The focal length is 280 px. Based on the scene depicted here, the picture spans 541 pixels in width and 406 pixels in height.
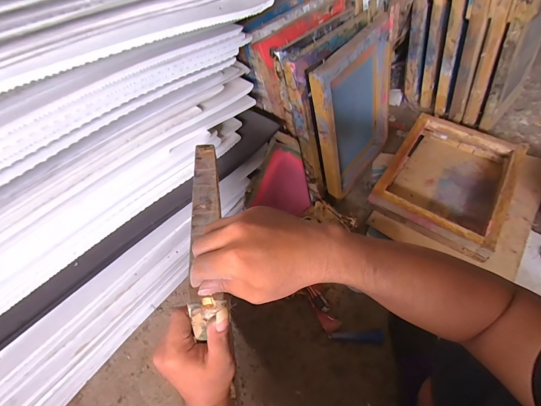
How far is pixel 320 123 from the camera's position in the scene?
73.5cm

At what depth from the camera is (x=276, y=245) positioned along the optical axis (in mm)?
248

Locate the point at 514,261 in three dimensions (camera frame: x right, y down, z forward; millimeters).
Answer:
(665, 160, 762)

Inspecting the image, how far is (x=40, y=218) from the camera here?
1.669 feet

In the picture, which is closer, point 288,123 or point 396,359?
point 396,359

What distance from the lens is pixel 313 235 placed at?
26.6 cm

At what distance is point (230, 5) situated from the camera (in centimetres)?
54.0

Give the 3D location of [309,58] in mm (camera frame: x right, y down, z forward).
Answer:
(93, -346, 674)

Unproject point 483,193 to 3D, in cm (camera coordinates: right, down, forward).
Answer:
(68.2, -2.9, 89.2)

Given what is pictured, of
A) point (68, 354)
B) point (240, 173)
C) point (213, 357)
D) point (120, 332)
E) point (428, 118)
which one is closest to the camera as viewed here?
point (213, 357)

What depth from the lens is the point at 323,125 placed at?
2.398 feet

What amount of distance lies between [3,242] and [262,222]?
499mm

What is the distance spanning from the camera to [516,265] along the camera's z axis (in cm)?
75.7

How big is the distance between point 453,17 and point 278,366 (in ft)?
3.791

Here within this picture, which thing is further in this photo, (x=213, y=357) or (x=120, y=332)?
(x=120, y=332)

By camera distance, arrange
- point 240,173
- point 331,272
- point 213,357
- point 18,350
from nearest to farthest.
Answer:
1. point 331,272
2. point 213,357
3. point 18,350
4. point 240,173

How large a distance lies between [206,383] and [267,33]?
76.9 cm

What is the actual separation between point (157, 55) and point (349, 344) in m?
0.771

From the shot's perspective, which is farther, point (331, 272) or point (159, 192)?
point (159, 192)

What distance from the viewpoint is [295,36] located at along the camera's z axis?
28.85 inches

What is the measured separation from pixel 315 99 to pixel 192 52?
0.296 metres

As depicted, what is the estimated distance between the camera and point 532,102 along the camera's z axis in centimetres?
113.4

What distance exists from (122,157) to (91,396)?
1.950 ft
